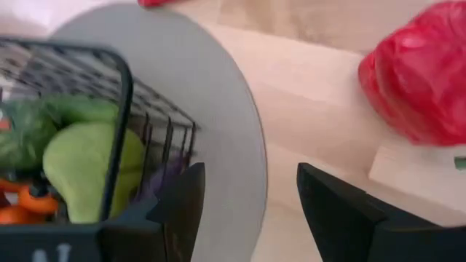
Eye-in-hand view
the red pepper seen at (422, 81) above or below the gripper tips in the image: Above.
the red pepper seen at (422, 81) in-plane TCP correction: 9 cm right, 4 cm up.
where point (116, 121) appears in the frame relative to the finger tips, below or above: Above.
